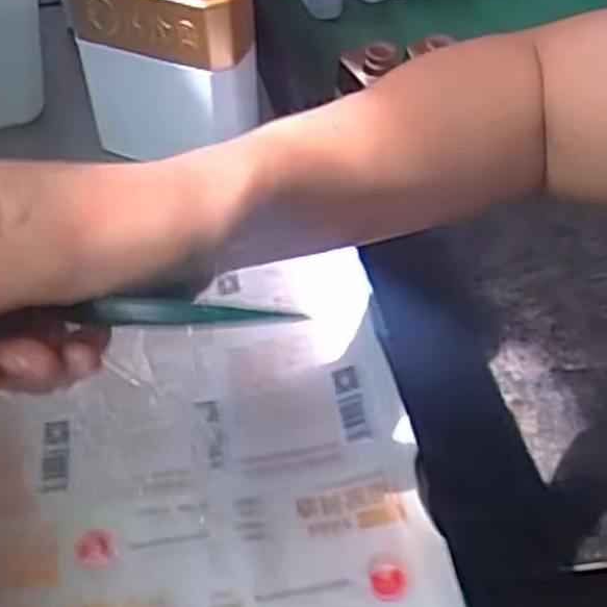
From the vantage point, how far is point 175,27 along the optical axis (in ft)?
1.407

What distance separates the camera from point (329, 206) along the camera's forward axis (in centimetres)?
30.7

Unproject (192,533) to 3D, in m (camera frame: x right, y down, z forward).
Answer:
(-0.052, 0.105, 0.383)

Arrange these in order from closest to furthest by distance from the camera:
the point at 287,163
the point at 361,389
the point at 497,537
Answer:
1. the point at 287,163
2. the point at 361,389
3. the point at 497,537

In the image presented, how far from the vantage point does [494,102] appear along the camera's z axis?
32.9 cm

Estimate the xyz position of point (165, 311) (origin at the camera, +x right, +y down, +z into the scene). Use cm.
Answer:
(-4.1, 0.2, 23.5)

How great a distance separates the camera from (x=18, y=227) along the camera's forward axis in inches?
9.21

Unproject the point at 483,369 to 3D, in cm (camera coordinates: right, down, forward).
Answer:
(18.9, 6.7, 85.8)

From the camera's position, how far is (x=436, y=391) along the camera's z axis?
0.848 m

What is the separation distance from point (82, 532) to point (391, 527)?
0.141m

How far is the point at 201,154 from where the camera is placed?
0.269 m

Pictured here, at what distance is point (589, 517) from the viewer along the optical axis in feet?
2.444

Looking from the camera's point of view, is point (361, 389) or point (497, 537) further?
point (497, 537)

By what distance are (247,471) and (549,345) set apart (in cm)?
54.9

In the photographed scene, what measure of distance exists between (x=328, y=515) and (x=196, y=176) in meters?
0.194

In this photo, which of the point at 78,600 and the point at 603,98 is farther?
the point at 78,600

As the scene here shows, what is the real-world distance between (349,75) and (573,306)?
14.91 inches

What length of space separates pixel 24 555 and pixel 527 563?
1.575 ft

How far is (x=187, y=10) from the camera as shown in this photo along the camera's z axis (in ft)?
1.371

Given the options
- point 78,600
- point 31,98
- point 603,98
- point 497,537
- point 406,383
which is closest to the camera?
point 603,98

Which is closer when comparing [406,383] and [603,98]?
[603,98]

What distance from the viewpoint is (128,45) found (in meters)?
0.452
